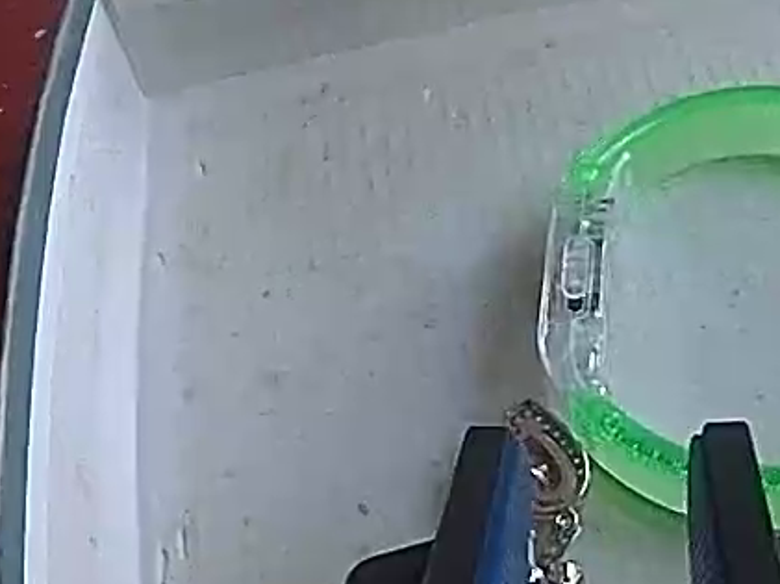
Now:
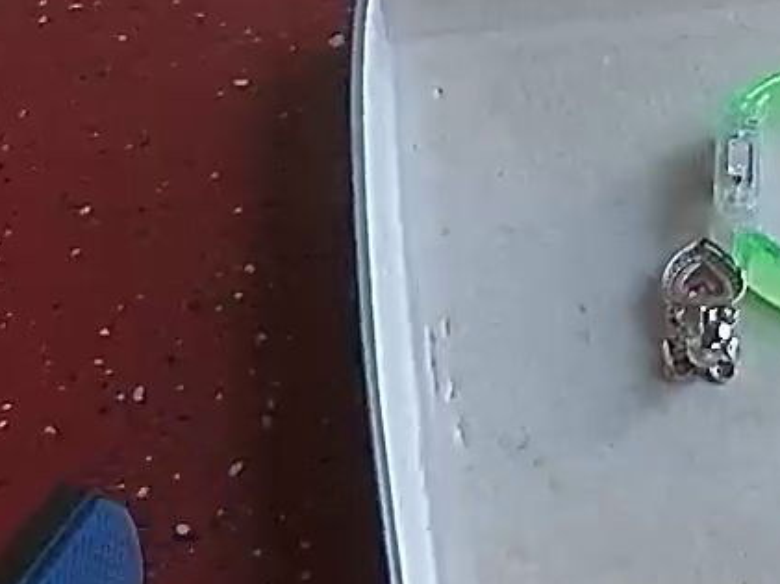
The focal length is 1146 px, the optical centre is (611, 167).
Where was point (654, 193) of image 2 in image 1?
[481, 308]
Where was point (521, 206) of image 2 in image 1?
[292, 344]
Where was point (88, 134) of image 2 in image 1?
out of view
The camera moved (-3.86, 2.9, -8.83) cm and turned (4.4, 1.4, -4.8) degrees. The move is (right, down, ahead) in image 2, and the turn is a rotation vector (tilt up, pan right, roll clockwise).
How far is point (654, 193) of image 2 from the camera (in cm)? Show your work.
Match in image 1: (481, 308)
Lens distortion: small
With the camera's turn undone = (481, 308) rotated by (-4.4, -1.4, 4.8) degrees = (436, 386)
Shift in x = 436 - 654 = -218 px
Pixels from centre = 436 - 611 = -175 px
Depth = (focal length · move right - pixels from centre · move ahead) / shift = (1146 · (-3.86) - (-175) · (-8.83)) / (-218) = (-4423.56 - 1545.25) / (-218) = -5968.81 / (-218) = 27.4 cm
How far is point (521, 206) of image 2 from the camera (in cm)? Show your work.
Match in image 1: (292, 344)
Lens distortion: too large to triangulate
Estimated depth ≈ 26.5 cm
